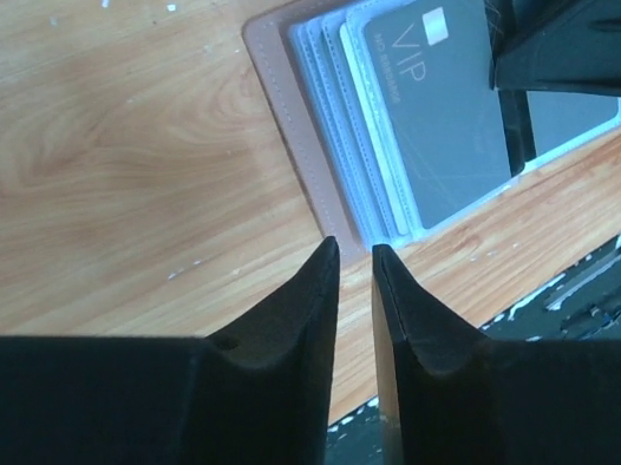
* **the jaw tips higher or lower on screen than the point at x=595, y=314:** Higher.
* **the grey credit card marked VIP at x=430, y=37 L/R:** Right.
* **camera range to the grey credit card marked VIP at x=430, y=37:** 7.1 inches.
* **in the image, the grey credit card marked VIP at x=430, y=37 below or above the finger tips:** Above.
